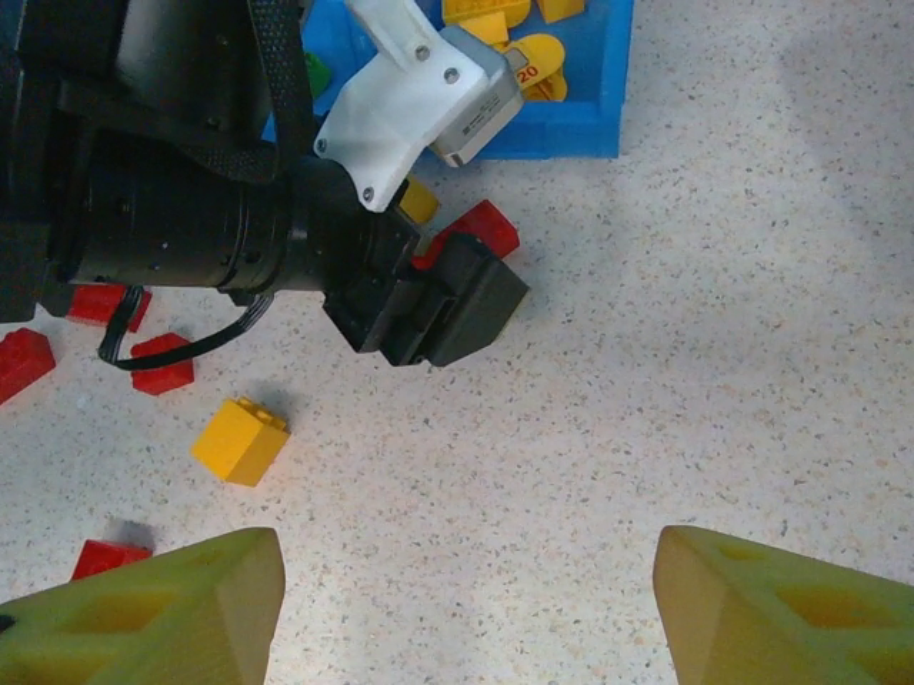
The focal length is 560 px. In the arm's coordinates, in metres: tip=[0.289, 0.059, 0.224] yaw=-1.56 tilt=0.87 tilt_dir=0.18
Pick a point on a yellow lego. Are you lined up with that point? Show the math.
Yellow lego: pixel (239, 445)
Where the gripper would land if it went straight down: (553, 571)
Offset right in the picture ~ -0.168 m
Offset up in the picture ~ 0.068 m
Picture right, in the arm's axes = (cos(yaw), sin(yaw)) = (cos(-1.56), sin(-1.56)) = (0.011, -1.000)
Picture up, in the arm's axes = (-sin(yaw), cos(yaw)) = (1.000, 0.011)
Move = offset right * picture right + offset up * picture up = -0.168 * (0.011, -1.000) + 0.068 * (1.000, 0.011) = (0.066, 0.169) m
Goal = tip + move = (0.289, 0.059) + (0.066, 0.169) = (0.355, 0.228) m
Length of the move = sqrt(0.066**2 + 0.169**2) = 0.181 m
Lined up (within 0.02 m)? 0.181 >= 0.02, so no
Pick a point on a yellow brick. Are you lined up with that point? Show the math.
Yellow brick: pixel (490, 27)
Where the gripper would land if it went straight down: (553, 571)
Offset right in the picture ~ -0.013 m
Offset up in the picture ~ 0.341 m
Picture right, in the arm's axes = (cos(yaw), sin(yaw)) = (cos(-1.56), sin(-1.56)) = (0.011, -1.000)
Picture up, in the arm's axes = (-sin(yaw), cos(yaw)) = (1.000, 0.011)
Move = offset right * picture right + offset up * picture up = -0.013 * (0.011, -1.000) + 0.341 * (1.000, 0.011) = (0.341, 0.017) m
Goal = tip + move = (0.289, 0.059) + (0.341, 0.017) = (0.630, 0.076) m
Length of the move = sqrt(0.341**2 + 0.017**2) = 0.341 m
Lined up (within 0.02 m)? 0.341 >= 0.02, so no
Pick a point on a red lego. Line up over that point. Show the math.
Red lego: pixel (26, 357)
Where the gripper would land if it went straight down: (553, 571)
Offset right in the picture ~ -0.355 m
Offset up in the picture ~ 0.144 m
Picture right, in the arm's axes = (cos(yaw), sin(yaw)) = (cos(-1.56), sin(-1.56)) = (0.011, -1.000)
Picture up, in the arm's axes = (-sin(yaw), cos(yaw)) = (1.000, 0.011)
Move = offset right * picture right + offset up * picture up = -0.355 * (0.011, -1.000) + 0.144 * (1.000, 0.011) = (0.140, 0.357) m
Goal = tip + move = (0.289, 0.059) + (0.140, 0.357) = (0.429, 0.416) m
Length of the move = sqrt(0.140**2 + 0.357**2) = 0.383 m
Lined up before moving (within 0.02 m)? 0.383 >= 0.02, so no
